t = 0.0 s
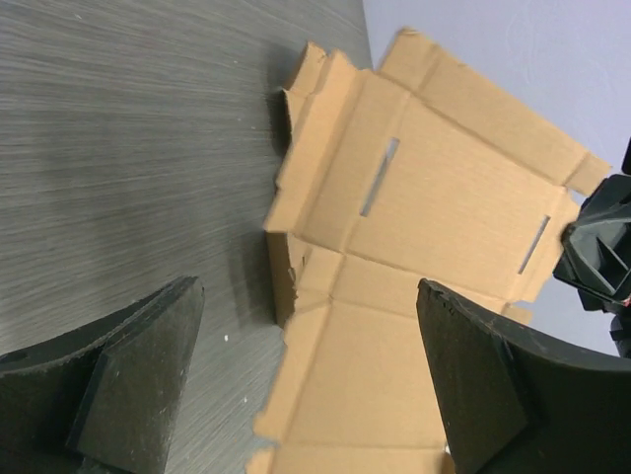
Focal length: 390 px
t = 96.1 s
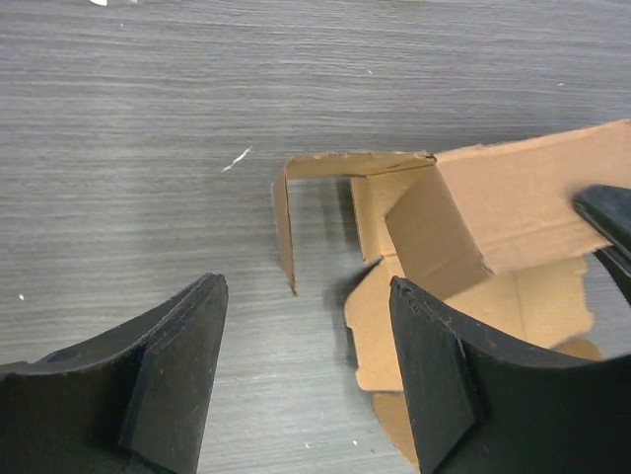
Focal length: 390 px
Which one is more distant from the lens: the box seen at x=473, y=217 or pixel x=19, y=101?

Pixel x=19, y=101 lies farther out.

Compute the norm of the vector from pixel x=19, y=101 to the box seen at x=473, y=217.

My estimate is 27.0 cm.

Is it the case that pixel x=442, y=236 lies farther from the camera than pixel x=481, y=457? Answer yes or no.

Yes.

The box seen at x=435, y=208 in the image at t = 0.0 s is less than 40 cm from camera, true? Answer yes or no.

Yes.

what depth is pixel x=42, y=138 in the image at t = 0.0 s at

Close to 21.7 cm.

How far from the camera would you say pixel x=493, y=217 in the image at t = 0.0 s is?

Roughly 22.5 cm from the viewpoint.

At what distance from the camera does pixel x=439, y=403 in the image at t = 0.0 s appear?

Close to 12.3 cm.

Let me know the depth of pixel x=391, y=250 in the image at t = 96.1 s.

27.2 cm.

